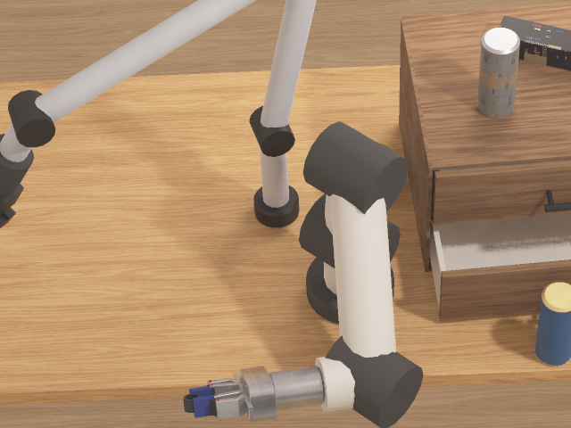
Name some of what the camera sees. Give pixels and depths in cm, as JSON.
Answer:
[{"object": "can", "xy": [554, 325], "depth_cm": 250.5}]

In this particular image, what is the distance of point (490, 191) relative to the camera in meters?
2.555

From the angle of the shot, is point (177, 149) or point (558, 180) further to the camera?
point (177, 149)

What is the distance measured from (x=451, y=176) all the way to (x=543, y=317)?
23.4 centimetres

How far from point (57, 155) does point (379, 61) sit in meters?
1.582

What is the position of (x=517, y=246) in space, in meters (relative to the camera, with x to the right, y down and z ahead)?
(0.348, 0.049, 2.715)

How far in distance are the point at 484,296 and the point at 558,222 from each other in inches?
8.79

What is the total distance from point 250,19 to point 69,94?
207.1 centimetres

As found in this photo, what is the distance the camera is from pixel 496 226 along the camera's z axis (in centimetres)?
274.3

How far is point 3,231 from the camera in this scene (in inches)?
109.49

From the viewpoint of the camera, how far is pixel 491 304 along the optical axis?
260.9 centimetres

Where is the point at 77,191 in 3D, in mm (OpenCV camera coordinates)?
(-326, -36, 2829)

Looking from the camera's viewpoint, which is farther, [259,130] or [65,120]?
[65,120]

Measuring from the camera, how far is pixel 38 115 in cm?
239.1

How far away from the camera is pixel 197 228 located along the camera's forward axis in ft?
9.091

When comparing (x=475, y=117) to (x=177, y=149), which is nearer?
(x=475, y=117)

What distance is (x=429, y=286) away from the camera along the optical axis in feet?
8.799

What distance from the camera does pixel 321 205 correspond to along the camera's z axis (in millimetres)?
2561
